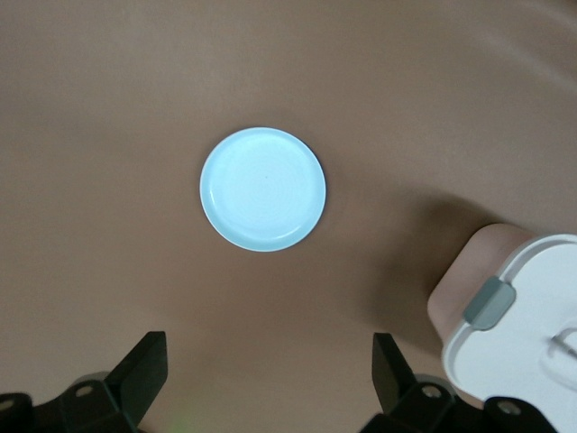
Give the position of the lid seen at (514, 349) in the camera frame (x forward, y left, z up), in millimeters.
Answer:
[433, -279, -161]
